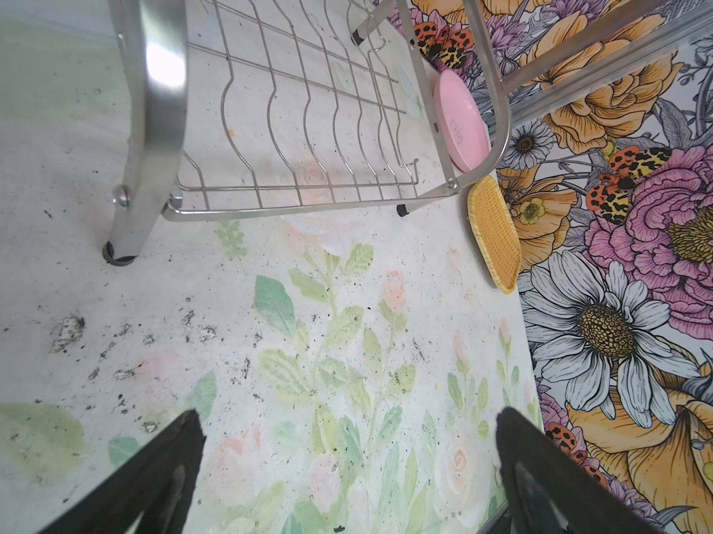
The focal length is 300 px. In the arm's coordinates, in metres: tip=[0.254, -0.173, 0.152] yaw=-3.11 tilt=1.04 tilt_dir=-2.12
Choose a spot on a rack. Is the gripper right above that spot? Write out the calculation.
Rack: pixel (268, 80)
Where the gripper would land: (195, 402)
Error right in the image ≈ 0.021 m
Error up in the image ≈ 0.261 m
Image right, in the arm's axes = (cos(yaw), sin(yaw)) = (cos(-3.11), sin(-3.11)) = (-1.000, -0.032)
Image up, in the arm's axes = (-sin(yaw), cos(yaw)) = (0.032, -1.000)
Move = error right × image right + error up × image up = 0.021 × (-1.000, -0.032) + 0.261 × (0.032, -1.000) = (-0.013, -0.262) m
Target = tip + move = (0.254, -0.173) + (-0.013, -0.262) = (0.241, -0.435) m
Distance to move = √((-0.013)² + (-0.262)²) = 0.262 m
Lined up (within 0.02 m)? 0.262 ≥ 0.02, so no
